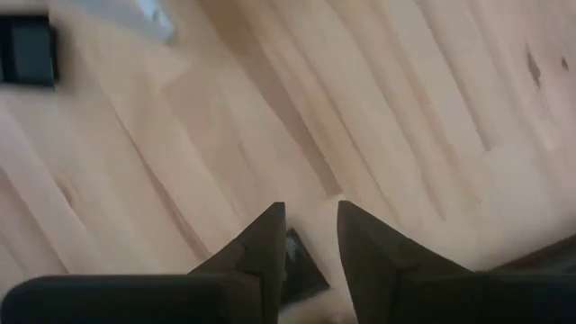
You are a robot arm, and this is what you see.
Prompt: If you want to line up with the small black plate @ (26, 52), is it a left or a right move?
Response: Left

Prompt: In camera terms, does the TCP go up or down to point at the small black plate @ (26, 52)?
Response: Up

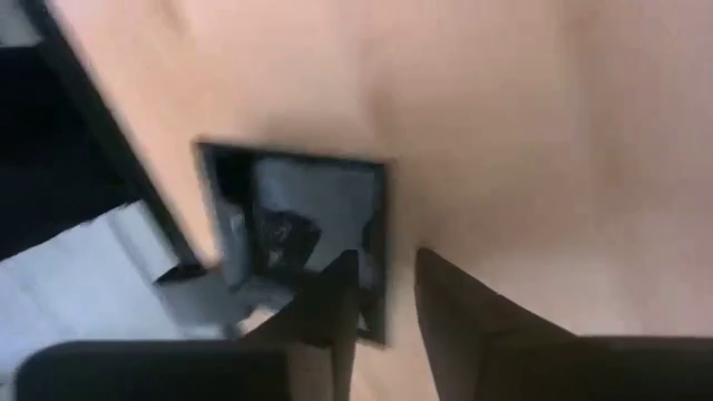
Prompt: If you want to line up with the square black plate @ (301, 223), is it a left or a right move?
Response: Left

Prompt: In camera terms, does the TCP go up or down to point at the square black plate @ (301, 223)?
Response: Up

